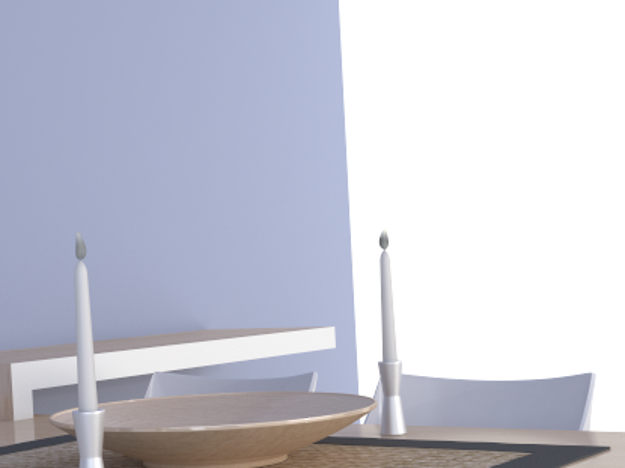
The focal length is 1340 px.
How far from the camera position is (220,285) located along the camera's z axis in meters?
4.18

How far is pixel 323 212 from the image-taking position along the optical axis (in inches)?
185

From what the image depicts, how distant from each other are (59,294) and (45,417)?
0.80 metres

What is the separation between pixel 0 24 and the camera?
344 cm

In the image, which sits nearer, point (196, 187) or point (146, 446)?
point (146, 446)

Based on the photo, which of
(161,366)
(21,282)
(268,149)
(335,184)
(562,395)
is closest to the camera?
(562,395)

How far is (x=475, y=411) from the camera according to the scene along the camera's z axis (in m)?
2.63

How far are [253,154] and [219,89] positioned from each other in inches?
10.3

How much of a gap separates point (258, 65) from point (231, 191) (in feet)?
1.51

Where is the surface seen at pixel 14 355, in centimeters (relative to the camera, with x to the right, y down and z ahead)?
(-70, 29, 307)

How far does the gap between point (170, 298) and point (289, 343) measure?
48 cm

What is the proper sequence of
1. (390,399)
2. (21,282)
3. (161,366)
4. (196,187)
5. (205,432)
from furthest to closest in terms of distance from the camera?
(196,187) → (21,282) → (161,366) → (390,399) → (205,432)

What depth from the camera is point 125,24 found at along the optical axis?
3867mm

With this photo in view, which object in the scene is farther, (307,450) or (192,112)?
(192,112)

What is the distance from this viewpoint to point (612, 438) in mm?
2112

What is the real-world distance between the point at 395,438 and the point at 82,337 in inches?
29.3

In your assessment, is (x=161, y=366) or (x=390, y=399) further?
(x=161, y=366)

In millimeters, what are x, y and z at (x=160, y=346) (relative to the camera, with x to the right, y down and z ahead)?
(-365, 271, 3187)

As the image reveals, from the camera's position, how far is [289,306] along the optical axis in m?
4.50

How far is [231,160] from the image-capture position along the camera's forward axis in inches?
168

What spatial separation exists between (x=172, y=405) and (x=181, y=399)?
26 mm

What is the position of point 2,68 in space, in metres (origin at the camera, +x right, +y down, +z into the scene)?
(-0.81, -0.43, 3.43)

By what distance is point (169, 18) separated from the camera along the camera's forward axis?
13.3ft
